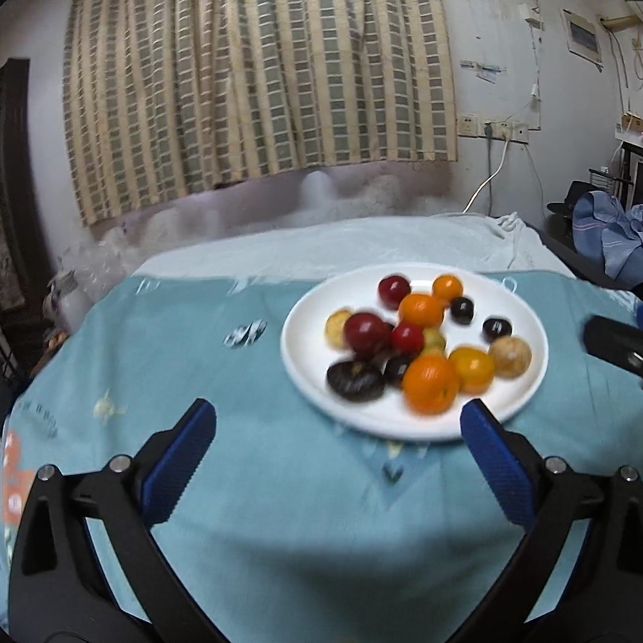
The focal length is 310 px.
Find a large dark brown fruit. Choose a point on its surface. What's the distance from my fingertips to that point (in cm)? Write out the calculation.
Where the fingertips would meet: at (336, 393), depth ≈ 13.1 cm
Large dark brown fruit: at (365, 331), depth ≈ 24.4 cm
Ahead = object depth - fingertip depth = 24.4 - 13.1 = 11.3 cm
Right of the fingertips ≈ 2.4 cm
Down from the fingertips ≈ -2.0 cm
Distance = √(ahead² + right² + down²) = √(11.3² + 2.4² + (-2.0)²) = 11.7 cm
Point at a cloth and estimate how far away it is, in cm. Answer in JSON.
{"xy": [307, 530], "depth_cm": 15.8}
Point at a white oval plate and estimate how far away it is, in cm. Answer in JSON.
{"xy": [307, 355], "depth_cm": 28.1}
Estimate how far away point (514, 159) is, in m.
0.960
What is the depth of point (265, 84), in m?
0.704
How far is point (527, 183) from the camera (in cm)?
100.5
